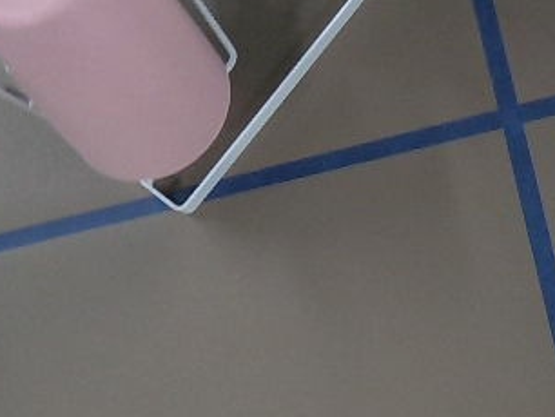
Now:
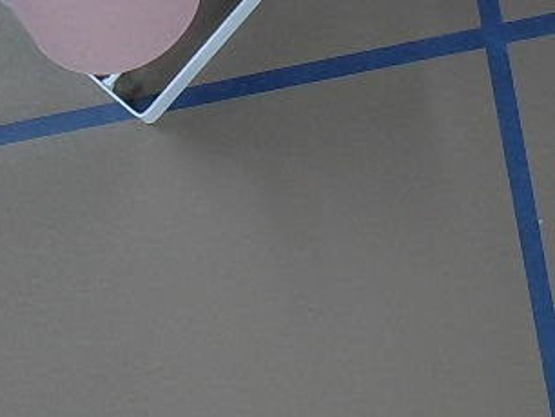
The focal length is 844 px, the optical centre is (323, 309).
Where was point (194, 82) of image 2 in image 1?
[228, 174]
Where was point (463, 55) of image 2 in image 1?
[482, 136]
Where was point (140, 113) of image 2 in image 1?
[179, 205]
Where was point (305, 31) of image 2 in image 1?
[330, 121]
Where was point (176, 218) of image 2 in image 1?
[216, 302]
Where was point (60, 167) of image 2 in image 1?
[107, 258]
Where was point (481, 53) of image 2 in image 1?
[499, 134]
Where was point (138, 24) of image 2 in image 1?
[173, 137]
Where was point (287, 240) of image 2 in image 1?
[321, 319]
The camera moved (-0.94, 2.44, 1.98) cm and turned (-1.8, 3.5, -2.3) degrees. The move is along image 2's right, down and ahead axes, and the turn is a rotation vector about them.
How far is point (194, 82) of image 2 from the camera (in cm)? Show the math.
In image 1: (228, 174)
Lens distortion: small
Without the rotation = (228, 174) rotated by (1.8, -3.5, 2.3) degrees = (181, 141)
Disparity in y = 141 - 82 = 59 px
Pixels from centre = 141 - 309 = -168 px
Depth = (focal length * move down - pixels from centre * move ahead) / disparity = (844 * 2.44 - (-168) * 1.98) / 59 = (2059.36 - (-332.64)) / 59 = 2392 / 59 = 40.5 cm
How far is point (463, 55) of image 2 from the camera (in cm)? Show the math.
In image 1: (482, 136)
Lens distortion: small
Without the rotation = (482, 136) rotated by (1.8, -3.5, 2.3) degrees = (437, 116)
Disparity in y = 116 - 55 = 61 px
Pixels from centre = 116 - 309 = -193 px
Depth = (focal length * move down - pixels from centre * move ahead) / disparity = (844 * 2.44 - (-193) * 1.98) / 61 = (2059.36 - (-382.14)) / 61 = 2441.5 / 61 = 40.0 cm
